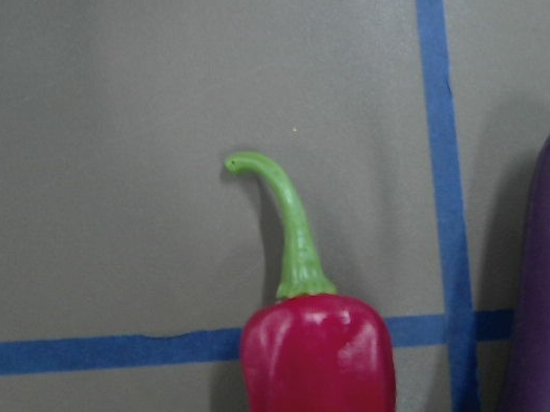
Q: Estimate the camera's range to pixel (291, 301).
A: 133 millimeters
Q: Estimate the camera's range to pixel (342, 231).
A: 162 millimeters
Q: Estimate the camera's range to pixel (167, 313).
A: 157 millimeters
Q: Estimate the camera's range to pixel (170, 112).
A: 161 millimeters
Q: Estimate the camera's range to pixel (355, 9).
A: 166 millimeters
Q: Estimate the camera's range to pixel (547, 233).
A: 140 millimeters
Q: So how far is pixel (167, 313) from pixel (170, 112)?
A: 65 millimeters
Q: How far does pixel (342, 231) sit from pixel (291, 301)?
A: 38 millimeters
